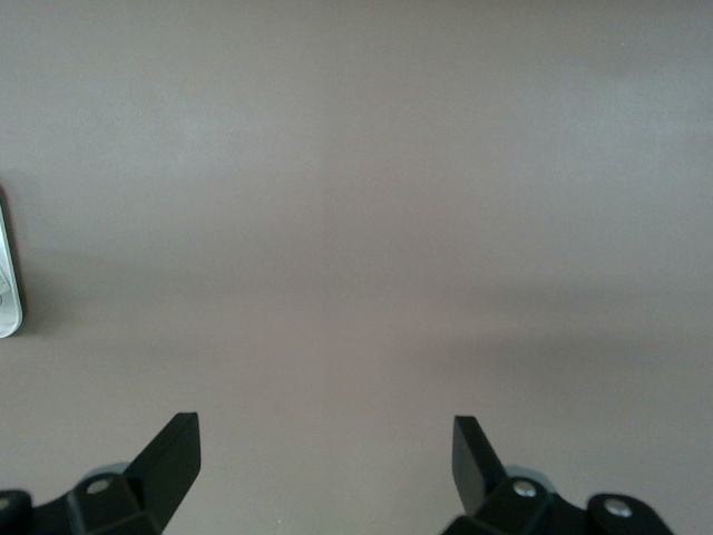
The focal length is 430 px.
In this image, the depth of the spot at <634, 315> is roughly 0.562 meters.
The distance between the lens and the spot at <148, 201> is 0.550 meters.
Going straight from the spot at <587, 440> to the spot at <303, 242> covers 0.478 meters.
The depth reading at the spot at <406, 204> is 0.543 meters.
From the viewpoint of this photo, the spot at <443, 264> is 0.556 meters away.
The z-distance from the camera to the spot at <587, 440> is 0.596 meters.
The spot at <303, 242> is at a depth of 0.555 meters.
